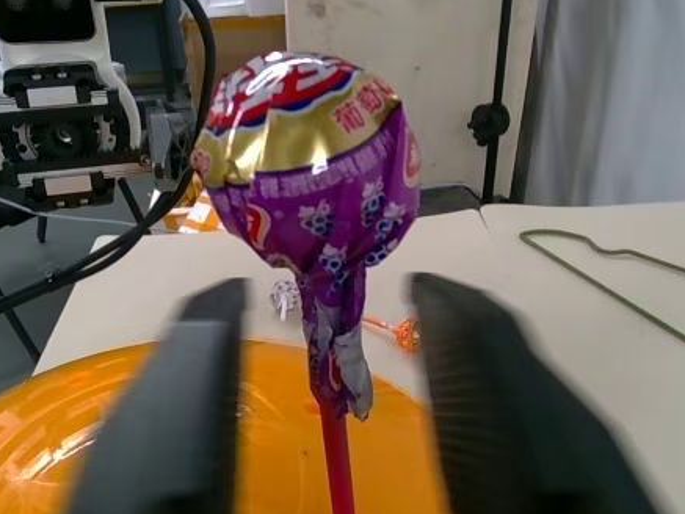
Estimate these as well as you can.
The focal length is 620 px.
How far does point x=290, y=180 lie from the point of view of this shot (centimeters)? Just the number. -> 8.0
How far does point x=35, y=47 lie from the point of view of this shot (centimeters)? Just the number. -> 25.0
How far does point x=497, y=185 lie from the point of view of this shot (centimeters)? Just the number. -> 113.7
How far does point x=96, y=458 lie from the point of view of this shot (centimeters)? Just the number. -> 6.6
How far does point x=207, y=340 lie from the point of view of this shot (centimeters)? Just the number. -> 8.5
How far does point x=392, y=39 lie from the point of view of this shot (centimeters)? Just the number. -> 100.2
